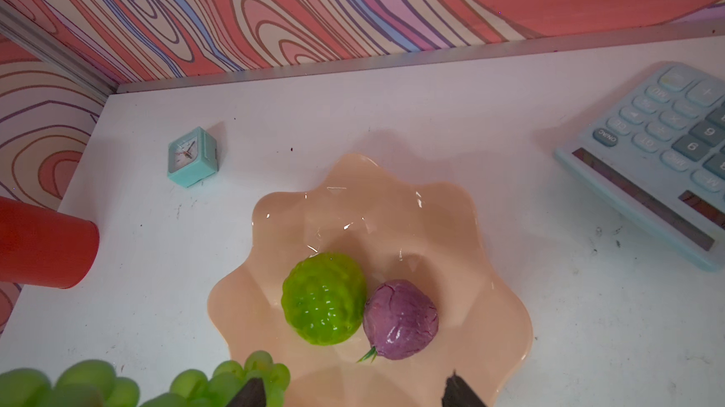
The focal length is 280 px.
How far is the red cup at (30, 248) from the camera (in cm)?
36.3
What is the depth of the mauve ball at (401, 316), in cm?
20.1
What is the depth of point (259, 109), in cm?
40.5
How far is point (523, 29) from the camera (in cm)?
30.8
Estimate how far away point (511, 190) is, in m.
0.261
